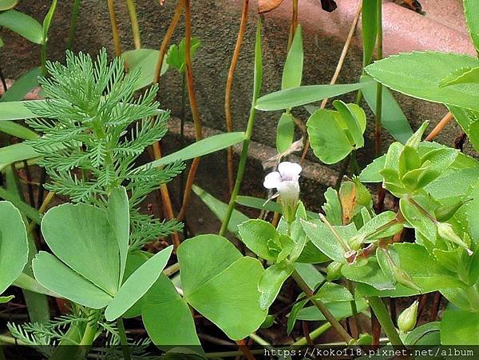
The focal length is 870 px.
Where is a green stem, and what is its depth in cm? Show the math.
Pixel: (247, 131)
Opposite edges: (223, 234), (260, 22)
Apparent span = sqrt((260 - 223)**2 + (234 - 22)**2) = 215 px
Real span ~ 6.8 cm
Depth = focal length * real span / apparent span = 870 * 6.8 / 215 = 27.5 cm
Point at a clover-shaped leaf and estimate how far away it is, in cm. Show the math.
Pixel: (93, 256)
Opposite edges: (44, 216), (141, 296)
Apparent span = sqrt((141 - 44)**2 + (296 - 216)**2) = 126 px
Real span ~ 3.4 cm
Depth = focal length * real span / apparent span = 870 * 3.4 / 126 = 23.5 cm
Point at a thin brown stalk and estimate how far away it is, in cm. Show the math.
Pixel: (335, 72)
Opposite edges: (300, 163), (361, 6)
Apparent span = sqrt((361 - 300)**2 + (163 - 6)**2) = 168 px
Real span ~ 6.1 cm
Depth = focal length * real span / apparent span = 870 * 6.1 / 168 = 31.6 cm
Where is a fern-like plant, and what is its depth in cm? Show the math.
Pixel: (101, 137)
Opposite edges: (66, 54), (151, 239)
Apparent span = sqrt((151 - 66)**2 + (239 - 54)**2) = 204 px
Real span ~ 5.7 cm
Depth = focal length * real span / apparent span = 870 * 5.7 / 204 = 24.3 cm
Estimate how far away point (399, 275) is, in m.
0.200
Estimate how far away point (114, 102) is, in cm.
24.1
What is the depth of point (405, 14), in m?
0.335
